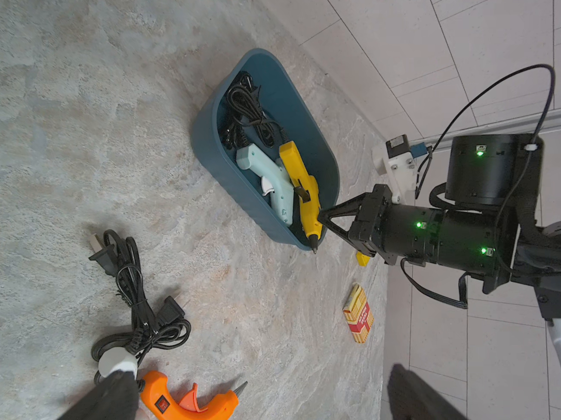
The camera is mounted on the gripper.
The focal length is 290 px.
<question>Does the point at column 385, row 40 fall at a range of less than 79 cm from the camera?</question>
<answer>Yes.</answer>
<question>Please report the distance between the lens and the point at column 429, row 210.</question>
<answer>That's 34.6 cm.</answer>
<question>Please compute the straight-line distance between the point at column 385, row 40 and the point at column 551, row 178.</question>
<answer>Straight line: 48.8 cm.</answer>
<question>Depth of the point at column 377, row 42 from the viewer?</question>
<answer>Its depth is about 53.2 cm.</answer>
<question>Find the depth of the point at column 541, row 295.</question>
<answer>Somewhere near 27.9 cm.</answer>
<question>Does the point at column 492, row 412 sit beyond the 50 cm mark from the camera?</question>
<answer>Yes.</answer>
